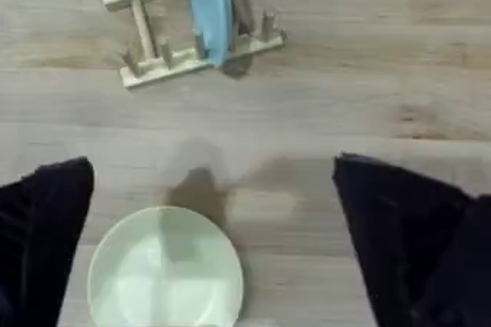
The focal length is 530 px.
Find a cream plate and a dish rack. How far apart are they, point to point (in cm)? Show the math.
Cream plate: at (167, 275), depth ≈ 39.3 cm
Dish rack: at (180, 0), depth ≈ 42.7 cm
Gap across the image ≈ 21.2 cm
Depth gap = 42.7 - 39.3 = 3.4 cm
Distance = sqrt(gap across the image^2 + depth gap^2) = sqrt(21.2^2 + 3.4^2) = 21.5 cm
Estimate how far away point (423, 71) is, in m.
0.41
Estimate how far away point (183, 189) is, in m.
0.41
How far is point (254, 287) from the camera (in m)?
0.39
